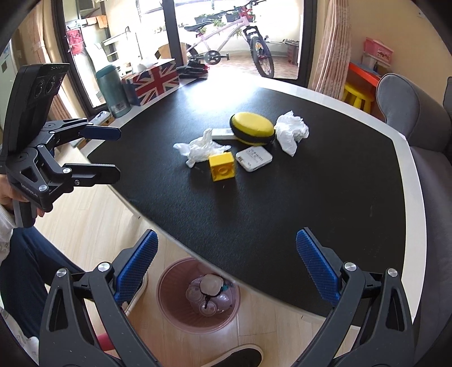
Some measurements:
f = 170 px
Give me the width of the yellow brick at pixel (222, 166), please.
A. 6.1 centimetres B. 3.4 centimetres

B

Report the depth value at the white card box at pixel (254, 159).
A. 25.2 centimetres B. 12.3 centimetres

A

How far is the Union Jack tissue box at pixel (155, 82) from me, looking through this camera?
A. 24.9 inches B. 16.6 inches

B

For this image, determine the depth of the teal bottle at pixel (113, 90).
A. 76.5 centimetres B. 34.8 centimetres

B

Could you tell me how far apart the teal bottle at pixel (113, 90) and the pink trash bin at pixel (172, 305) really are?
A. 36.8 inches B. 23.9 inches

B

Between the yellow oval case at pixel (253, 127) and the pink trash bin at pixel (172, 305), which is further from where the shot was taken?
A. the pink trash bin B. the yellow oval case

A

